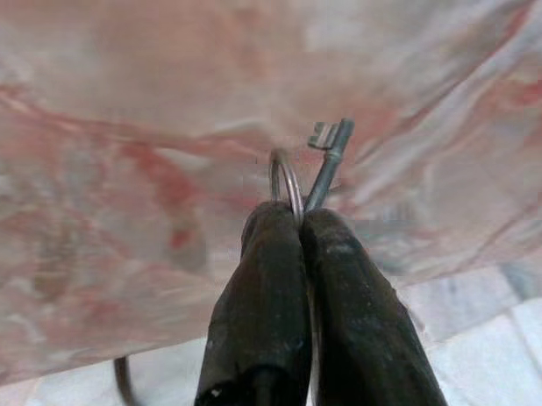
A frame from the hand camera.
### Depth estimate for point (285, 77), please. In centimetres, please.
16.9 centimetres

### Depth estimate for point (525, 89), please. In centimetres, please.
21.9 centimetres

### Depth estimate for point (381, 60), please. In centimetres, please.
17.3 centimetres

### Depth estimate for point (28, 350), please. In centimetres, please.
37.0 centimetres

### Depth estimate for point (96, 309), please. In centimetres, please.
32.6 centimetres

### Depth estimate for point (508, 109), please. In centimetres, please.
23.2 centimetres

